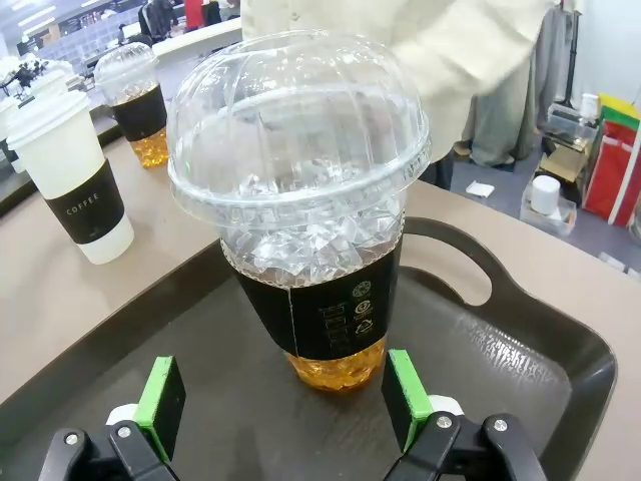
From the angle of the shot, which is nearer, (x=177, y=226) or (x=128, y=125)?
(x=177, y=226)

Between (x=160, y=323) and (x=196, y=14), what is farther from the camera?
(x=196, y=14)

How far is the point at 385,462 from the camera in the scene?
0.552 feet

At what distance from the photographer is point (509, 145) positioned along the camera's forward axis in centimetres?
178.5

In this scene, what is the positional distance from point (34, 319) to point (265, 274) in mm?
320

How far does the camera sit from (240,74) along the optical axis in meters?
0.090

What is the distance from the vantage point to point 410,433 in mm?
94

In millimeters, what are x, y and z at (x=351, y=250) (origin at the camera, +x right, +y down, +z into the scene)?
(10, 0, 118)

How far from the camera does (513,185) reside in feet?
5.822

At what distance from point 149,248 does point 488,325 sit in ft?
1.011

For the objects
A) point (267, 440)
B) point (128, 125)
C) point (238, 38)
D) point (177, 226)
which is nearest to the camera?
point (267, 440)

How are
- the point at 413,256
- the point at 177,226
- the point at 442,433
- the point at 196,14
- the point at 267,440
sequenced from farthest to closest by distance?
the point at 196,14, the point at 177,226, the point at 413,256, the point at 267,440, the point at 442,433

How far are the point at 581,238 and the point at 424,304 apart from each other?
1717mm

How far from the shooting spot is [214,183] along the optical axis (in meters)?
0.097

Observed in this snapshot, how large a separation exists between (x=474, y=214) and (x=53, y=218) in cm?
53.8

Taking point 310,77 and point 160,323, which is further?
point 160,323

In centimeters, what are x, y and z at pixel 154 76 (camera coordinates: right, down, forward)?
(-21.6, -22.5, 39.9)

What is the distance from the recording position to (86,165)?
0.884 feet

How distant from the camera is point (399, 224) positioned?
5.05 inches

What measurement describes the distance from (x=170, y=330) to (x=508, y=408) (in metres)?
0.236

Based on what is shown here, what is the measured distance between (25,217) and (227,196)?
0.578 m

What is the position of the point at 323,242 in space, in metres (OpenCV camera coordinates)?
(0.001, -0.003, 0.114)

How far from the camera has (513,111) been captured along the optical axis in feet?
5.275
